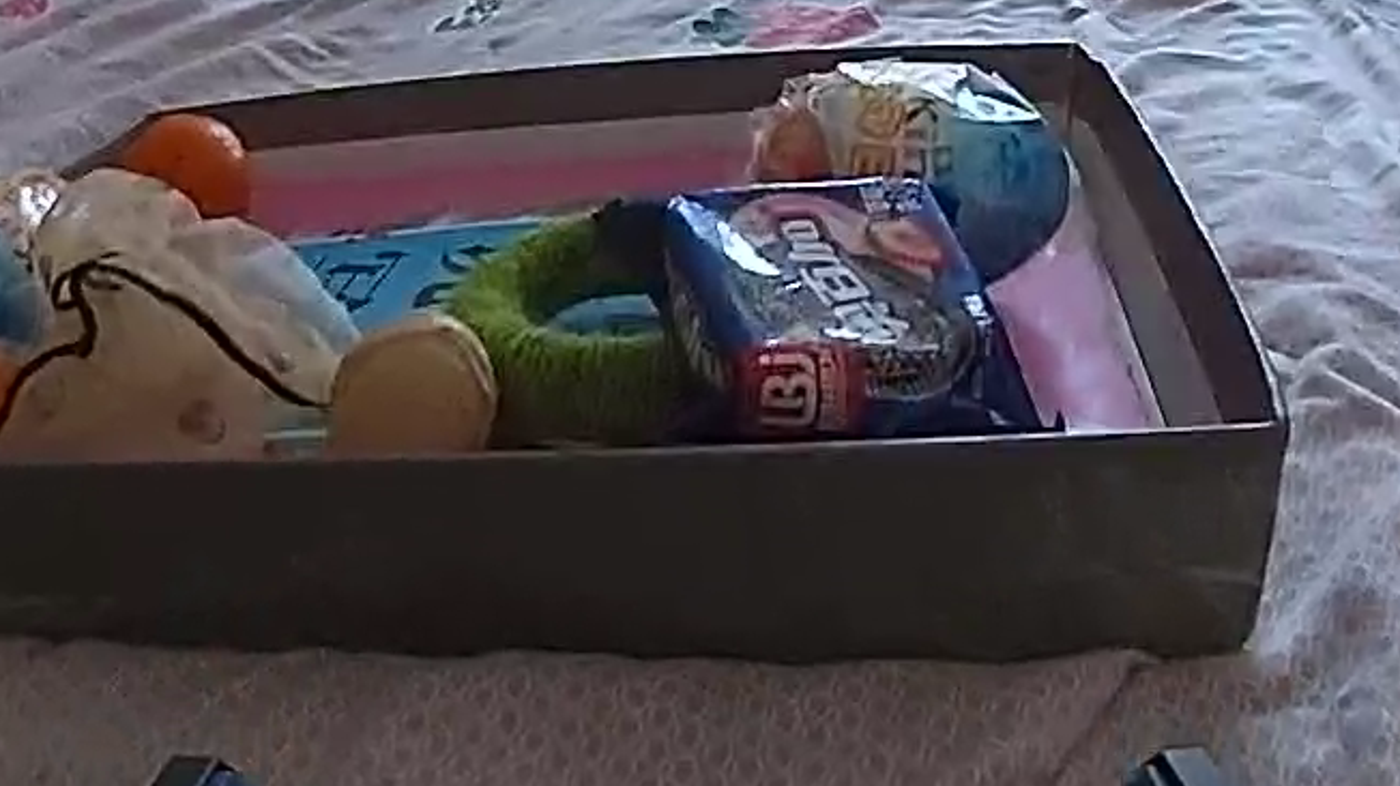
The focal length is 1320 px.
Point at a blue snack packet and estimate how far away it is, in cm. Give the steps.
Pixel: (823, 306)
Edges: (668, 316), (990, 304)
Span in the image = √((990 - 668)² + (316 - 304)²) = 322 px
Physical span ≈ 5.4 cm
Distance = focal length × physical span / span in the image = 1320 × 5.4 / 322 = 22.1 cm
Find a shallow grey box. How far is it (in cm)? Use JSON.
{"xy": [907, 548], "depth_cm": 18.6}
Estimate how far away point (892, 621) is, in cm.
19.3
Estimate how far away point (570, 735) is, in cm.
18.5
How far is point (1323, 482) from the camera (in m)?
0.220
